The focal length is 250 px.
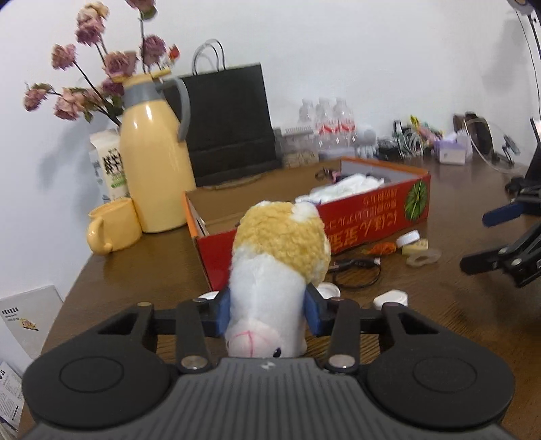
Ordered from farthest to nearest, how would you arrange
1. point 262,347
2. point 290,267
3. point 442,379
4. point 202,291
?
point 202,291 > point 290,267 > point 262,347 > point 442,379

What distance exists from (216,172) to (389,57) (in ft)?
2.748

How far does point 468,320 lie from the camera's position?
150 millimetres

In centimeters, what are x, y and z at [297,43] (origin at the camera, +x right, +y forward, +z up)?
(8.9, 65.5, 58.6)

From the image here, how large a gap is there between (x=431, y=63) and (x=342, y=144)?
75.0 cm

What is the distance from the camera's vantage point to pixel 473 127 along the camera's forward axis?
39.54 inches

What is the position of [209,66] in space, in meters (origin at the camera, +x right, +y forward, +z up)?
(-0.172, 0.606, 0.455)

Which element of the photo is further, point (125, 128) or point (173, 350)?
point (125, 128)

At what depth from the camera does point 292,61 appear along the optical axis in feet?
2.210

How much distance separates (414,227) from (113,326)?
356 mm

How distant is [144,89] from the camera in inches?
15.23

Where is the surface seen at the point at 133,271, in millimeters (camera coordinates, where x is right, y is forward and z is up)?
(-198, 327, -66)

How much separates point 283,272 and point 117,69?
0.521 m

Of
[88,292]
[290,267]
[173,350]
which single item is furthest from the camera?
[88,292]

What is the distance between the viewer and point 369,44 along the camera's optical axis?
0.724 meters

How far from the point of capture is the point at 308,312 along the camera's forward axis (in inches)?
4.63

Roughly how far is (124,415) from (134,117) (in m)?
0.481

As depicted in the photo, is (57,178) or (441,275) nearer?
(441,275)

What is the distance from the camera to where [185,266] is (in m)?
0.321

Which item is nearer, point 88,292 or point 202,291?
point 202,291

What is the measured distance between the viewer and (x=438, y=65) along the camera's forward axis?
85.0 centimetres

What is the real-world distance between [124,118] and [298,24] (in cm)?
63.4

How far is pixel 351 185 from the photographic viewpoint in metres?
0.332
